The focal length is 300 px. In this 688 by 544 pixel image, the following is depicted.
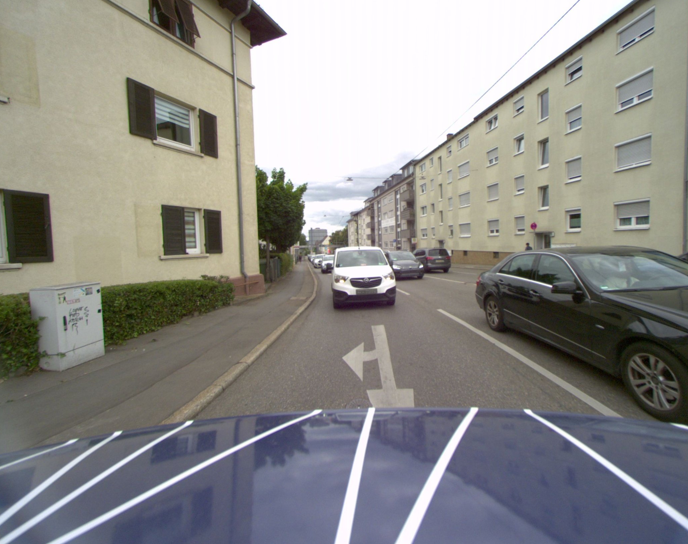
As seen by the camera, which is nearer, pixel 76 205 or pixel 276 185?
pixel 76 205

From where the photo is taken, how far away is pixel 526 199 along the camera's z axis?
19860 mm

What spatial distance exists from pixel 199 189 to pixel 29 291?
4.27m

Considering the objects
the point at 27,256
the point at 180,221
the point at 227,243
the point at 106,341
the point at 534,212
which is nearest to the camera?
the point at 106,341

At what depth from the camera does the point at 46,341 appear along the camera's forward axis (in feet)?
13.3

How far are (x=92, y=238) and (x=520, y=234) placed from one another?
75.0 feet

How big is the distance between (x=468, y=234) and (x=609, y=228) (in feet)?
46.0

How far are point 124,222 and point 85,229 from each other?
76 cm

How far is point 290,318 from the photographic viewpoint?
25.8ft

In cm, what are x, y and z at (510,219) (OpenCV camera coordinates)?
(1274, -395, 2175)

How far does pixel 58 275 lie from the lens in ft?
21.7

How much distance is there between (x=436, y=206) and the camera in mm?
34496

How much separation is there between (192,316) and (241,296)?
318 cm

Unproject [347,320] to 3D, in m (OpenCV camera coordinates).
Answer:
(0.13, 1.19, 7.58)

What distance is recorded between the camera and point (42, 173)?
6.30 metres

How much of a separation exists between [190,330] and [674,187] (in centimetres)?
1829

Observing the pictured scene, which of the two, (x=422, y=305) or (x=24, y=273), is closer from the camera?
(x=24, y=273)

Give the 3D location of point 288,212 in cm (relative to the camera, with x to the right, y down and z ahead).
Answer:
(-257, -290, 1485)

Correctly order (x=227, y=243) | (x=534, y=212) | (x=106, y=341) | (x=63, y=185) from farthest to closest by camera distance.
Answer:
(x=534, y=212) > (x=227, y=243) > (x=63, y=185) > (x=106, y=341)

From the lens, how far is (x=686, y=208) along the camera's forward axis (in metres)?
10.9

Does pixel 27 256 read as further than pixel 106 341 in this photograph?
Yes

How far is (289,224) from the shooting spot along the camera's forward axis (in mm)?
15461

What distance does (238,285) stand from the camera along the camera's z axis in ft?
33.8
